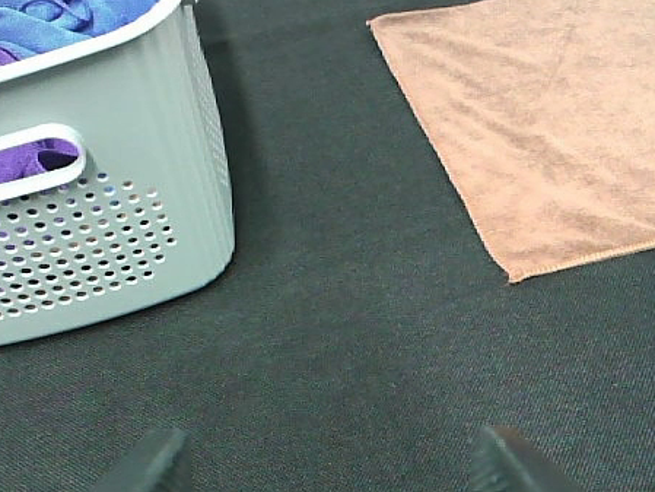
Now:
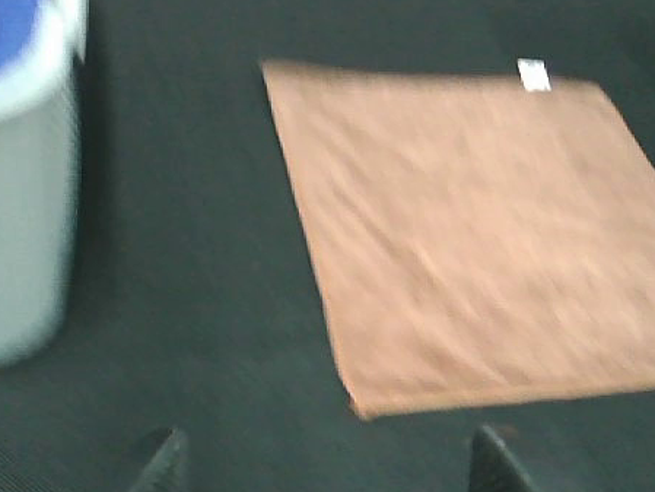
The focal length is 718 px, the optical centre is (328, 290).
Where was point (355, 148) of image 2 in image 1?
[466, 65]
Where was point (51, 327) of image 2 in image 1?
[231, 259]
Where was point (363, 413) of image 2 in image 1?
[517, 280]
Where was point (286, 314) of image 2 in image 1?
[428, 214]
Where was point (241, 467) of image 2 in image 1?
[412, 339]
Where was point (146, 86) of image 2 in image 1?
[270, 65]
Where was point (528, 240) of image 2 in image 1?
out of view
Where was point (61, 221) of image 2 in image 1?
[221, 166]
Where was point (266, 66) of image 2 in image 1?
[371, 21]
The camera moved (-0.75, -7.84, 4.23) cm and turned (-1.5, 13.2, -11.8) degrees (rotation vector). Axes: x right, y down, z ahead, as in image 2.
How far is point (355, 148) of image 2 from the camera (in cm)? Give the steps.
Same point in image 1: (466, 65)
Lens distortion: small
Without the rotation = (466, 65) rotated by (1.5, -13.2, 11.8) degrees = (345, 66)
Disparity in y = 66 − 148 = -82 px
Pixels from centre = 66 − 290 = -224 px
Depth = (focal length × move down − pixels from centre × move ahead) / disparity = (718 × (-7.84) − (-224) × 4.23) / (-82) = (-5629.12 − (-947.52)) / (-82) = -4681.6 / (-82) = 57.1 cm
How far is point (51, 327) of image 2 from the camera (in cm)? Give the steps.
Same point in image 1: (231, 259)
Lens distortion: small
Without the rotation = (231, 259) rotated by (1.5, -13.2, 11.8) degrees = (66, 200)
Disparity in y = 200 − 327 = -127 px
Pixels from centre = 200 − 290 = -90 px
Depth = (focal length × move down − pixels from centre × move ahead) / disparity = (718 × (-7.84) − (-90) × 4.23) / (-127) = (-5629.12 − (-380.7)) / (-127) = -5248.42 / (-127) = 41.3 cm
